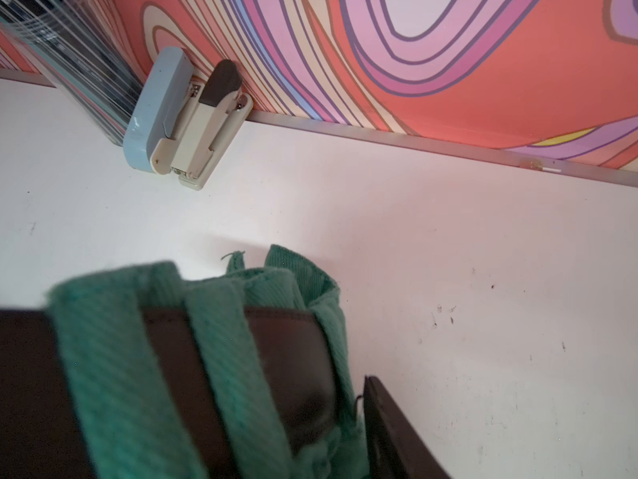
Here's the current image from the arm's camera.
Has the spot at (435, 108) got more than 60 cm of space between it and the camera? Nope.
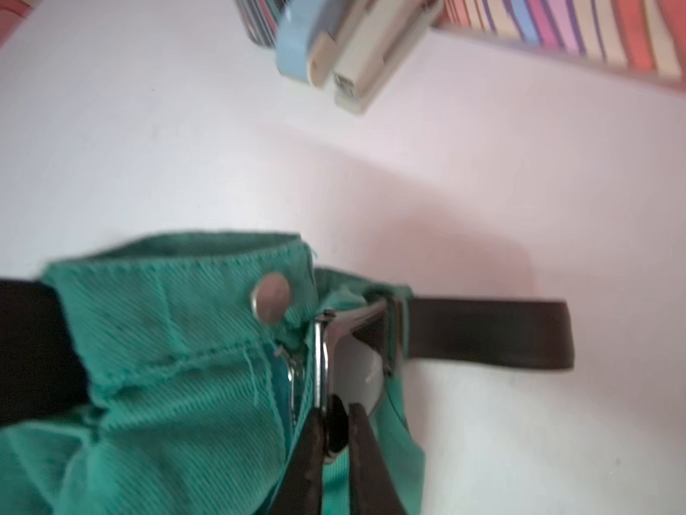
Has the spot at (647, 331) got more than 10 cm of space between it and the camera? Yep.
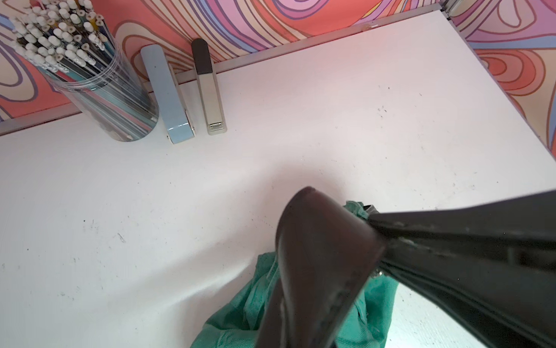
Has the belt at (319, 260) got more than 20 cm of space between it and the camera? Nope.
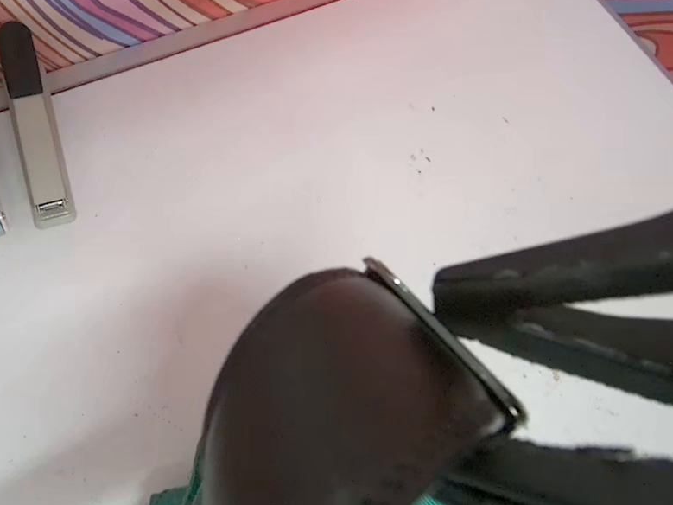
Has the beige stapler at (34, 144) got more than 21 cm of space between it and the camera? Yep.
